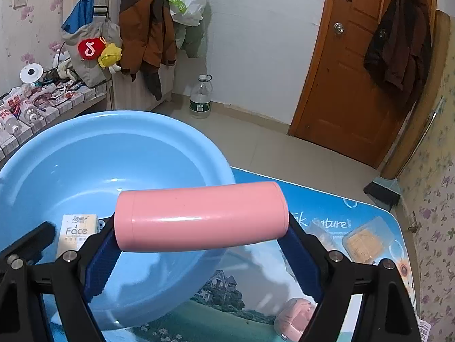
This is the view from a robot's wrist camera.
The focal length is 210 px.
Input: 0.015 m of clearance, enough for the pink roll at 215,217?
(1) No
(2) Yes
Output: (1)
